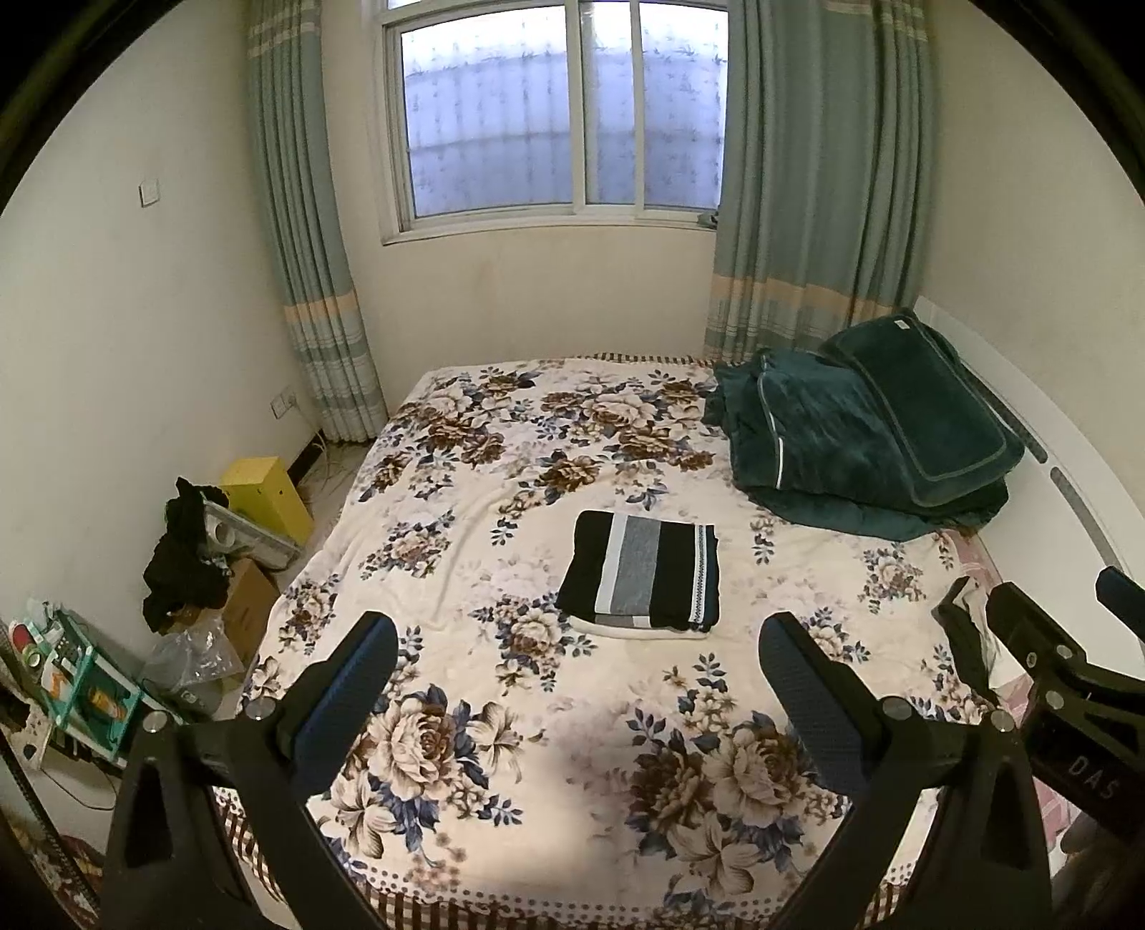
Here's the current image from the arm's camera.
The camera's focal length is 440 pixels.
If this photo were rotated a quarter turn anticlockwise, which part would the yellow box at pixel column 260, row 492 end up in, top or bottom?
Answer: Bottom
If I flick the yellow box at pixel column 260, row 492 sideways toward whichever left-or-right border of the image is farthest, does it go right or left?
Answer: Right
